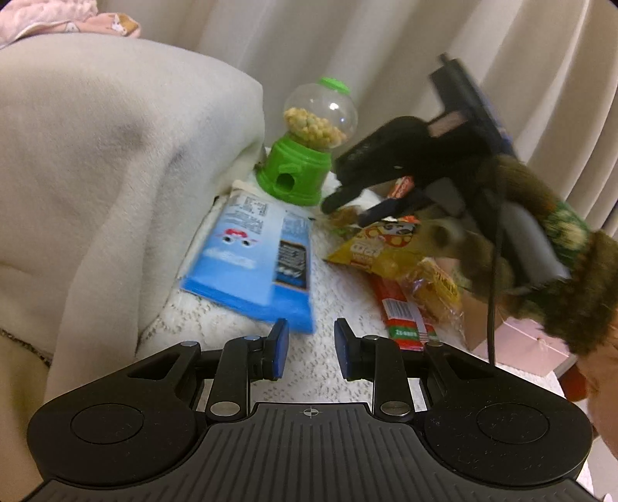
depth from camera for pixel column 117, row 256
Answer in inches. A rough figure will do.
I'd estimate 3 in.
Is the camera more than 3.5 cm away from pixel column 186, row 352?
Yes.
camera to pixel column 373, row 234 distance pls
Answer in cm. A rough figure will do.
I'd say 25 cm.
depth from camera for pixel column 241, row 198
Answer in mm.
It's 263 mm away.
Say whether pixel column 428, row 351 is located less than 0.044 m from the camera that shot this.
No.
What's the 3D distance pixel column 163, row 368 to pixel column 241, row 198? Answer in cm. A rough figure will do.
It's about 21 cm.
